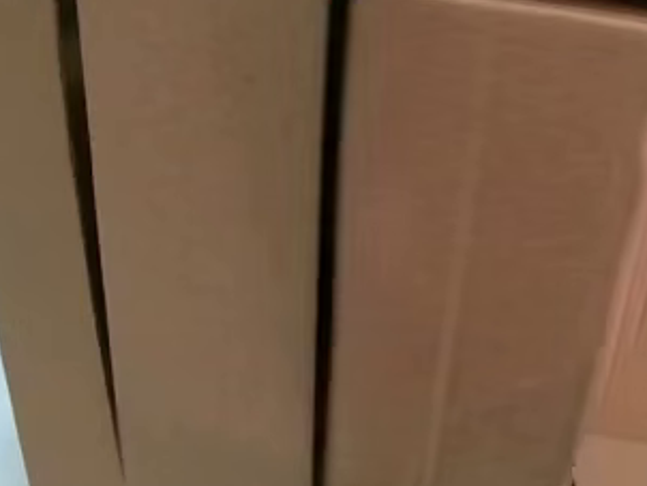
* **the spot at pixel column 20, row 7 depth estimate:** 19 cm.
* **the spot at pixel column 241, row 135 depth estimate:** 16 cm.
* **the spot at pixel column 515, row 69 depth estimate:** 12 cm.
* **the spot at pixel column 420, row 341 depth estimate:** 15 cm.
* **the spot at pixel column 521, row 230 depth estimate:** 13 cm.
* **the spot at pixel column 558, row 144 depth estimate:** 12 cm.
